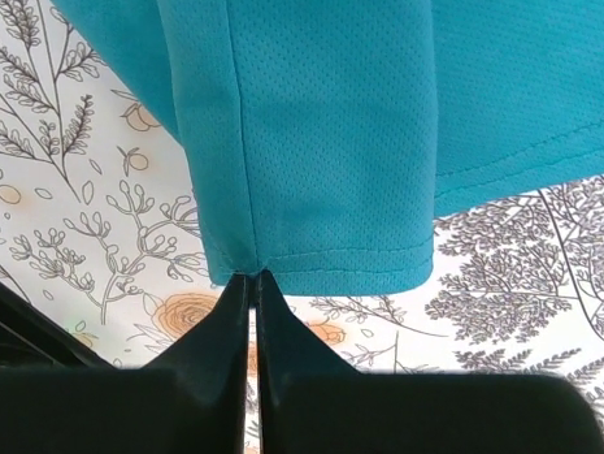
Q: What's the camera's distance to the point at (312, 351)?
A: Approx. 8.8 centimeters
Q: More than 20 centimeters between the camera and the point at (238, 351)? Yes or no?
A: No
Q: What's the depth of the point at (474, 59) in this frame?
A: Approx. 14.0 centimeters
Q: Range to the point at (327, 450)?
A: Approx. 3.1 centimeters
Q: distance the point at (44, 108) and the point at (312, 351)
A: Approx. 12.3 centimeters
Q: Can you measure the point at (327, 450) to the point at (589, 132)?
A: Approx. 15.7 centimeters
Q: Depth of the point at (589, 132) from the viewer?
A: Approx. 15.8 centimeters
